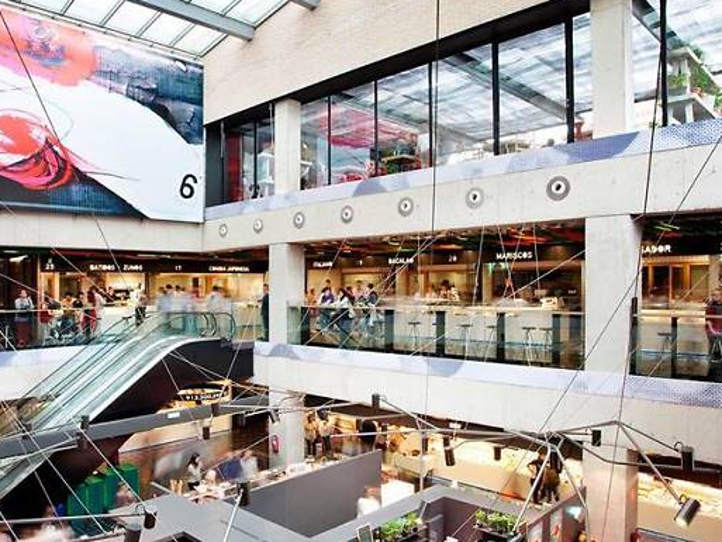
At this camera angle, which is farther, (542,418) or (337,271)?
(337,271)

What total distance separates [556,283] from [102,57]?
1442cm

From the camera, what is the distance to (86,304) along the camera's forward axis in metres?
16.8

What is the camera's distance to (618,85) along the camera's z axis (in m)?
10.4

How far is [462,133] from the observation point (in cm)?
1335

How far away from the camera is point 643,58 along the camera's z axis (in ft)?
35.9

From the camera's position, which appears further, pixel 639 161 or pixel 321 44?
pixel 321 44

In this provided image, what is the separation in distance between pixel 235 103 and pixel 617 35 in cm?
1181

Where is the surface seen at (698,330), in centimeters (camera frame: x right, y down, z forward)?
(515, 91, 903)

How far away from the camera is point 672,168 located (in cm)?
963

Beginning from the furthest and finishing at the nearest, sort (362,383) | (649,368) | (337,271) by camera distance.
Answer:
1. (337,271)
2. (362,383)
3. (649,368)

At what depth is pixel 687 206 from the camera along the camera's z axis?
941 centimetres

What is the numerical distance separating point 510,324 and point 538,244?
4760mm

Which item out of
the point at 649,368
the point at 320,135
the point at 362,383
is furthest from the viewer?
the point at 320,135

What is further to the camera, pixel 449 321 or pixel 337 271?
pixel 337 271

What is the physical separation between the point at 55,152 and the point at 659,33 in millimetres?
14886

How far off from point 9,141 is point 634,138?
49.1ft

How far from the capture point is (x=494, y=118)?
41.5ft

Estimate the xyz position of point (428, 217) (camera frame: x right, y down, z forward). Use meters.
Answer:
(1.49, -1.17, 13.13)

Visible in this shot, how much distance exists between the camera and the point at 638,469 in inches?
420

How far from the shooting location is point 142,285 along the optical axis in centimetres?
2221

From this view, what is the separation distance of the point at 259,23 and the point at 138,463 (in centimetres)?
1386

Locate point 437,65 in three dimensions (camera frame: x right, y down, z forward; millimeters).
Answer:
(1733, -4684, 13743)
